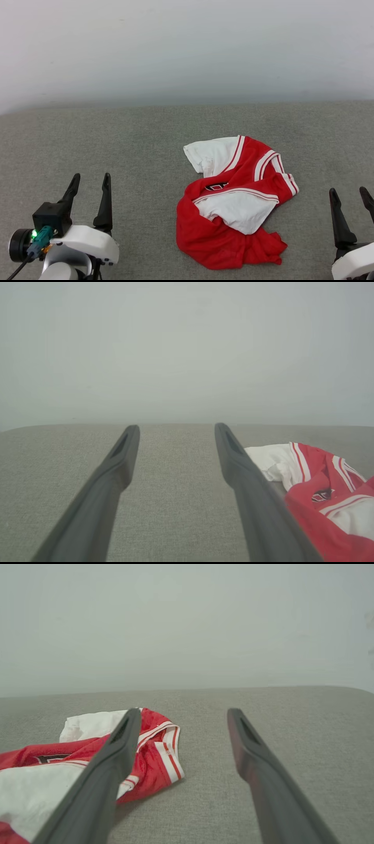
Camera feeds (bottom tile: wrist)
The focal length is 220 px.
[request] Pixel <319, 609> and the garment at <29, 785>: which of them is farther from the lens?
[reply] pixel <319, 609>
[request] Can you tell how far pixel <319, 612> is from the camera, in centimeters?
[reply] 54.0
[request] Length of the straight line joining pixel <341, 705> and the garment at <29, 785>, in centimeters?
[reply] 46.7
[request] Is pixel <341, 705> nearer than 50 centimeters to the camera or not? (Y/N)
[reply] Y
